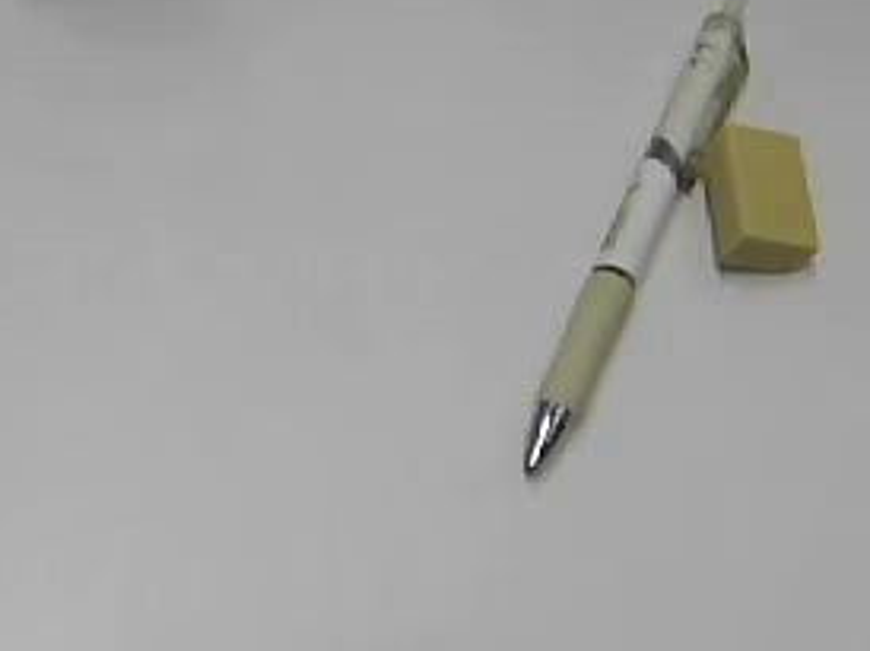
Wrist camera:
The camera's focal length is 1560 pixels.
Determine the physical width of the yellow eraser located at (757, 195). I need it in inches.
0.9 inches
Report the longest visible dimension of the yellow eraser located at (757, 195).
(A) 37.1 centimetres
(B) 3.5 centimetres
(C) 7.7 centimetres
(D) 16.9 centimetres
B
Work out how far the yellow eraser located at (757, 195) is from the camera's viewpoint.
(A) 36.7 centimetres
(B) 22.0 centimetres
A
